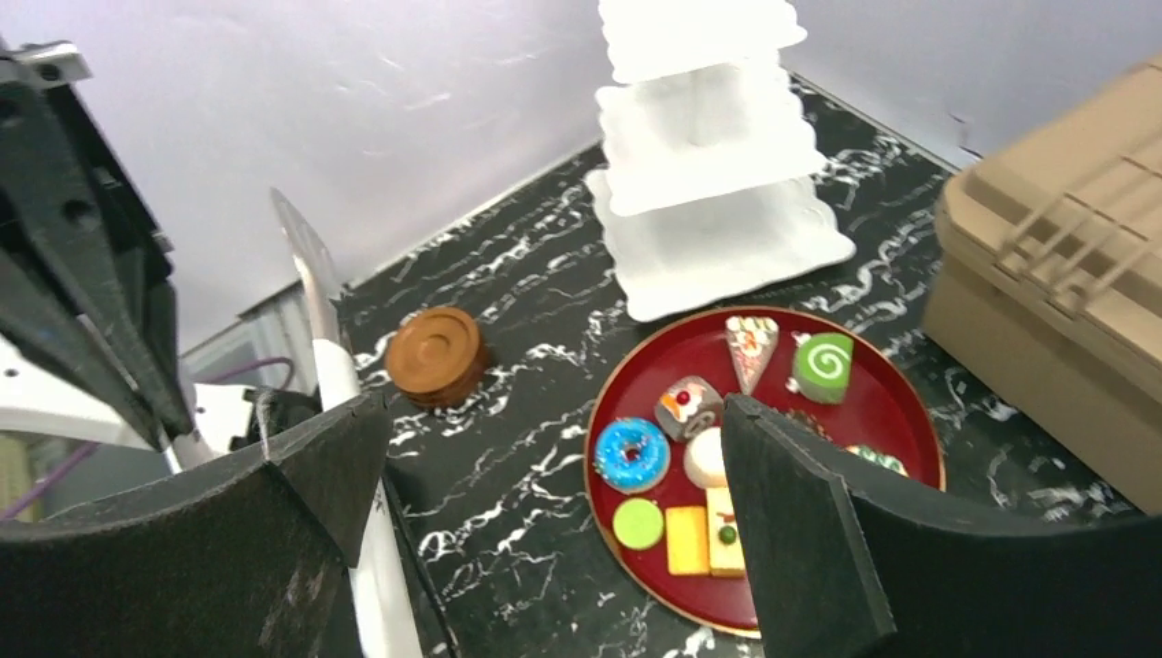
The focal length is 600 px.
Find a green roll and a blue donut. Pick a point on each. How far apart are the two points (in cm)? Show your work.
Green roll: at (821, 370), depth ≈ 53.2 cm
Blue donut: at (631, 437), depth ≈ 54.7 cm
Difference across the image ≈ 18.1 cm
Depth difference = 54.7 − 53.2 = 1.5 cm
Straight-line distance = √(difference across the image² + depth difference²) = √(18.1² + 1.5²) = 18.2 cm
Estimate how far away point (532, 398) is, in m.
0.63
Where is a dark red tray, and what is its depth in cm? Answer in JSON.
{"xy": [684, 350], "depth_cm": 61.4}
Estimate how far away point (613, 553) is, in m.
0.50
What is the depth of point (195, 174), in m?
0.64
